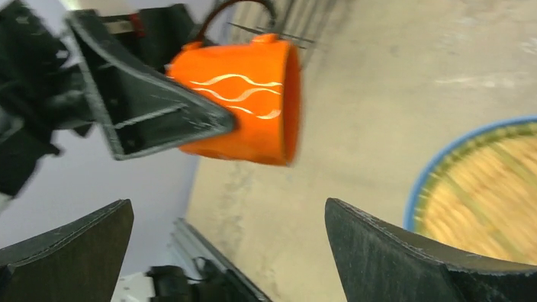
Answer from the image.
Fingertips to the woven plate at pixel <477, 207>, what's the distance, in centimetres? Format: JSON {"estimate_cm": 24.8}
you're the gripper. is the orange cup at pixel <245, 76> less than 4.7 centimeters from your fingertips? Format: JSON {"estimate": false}
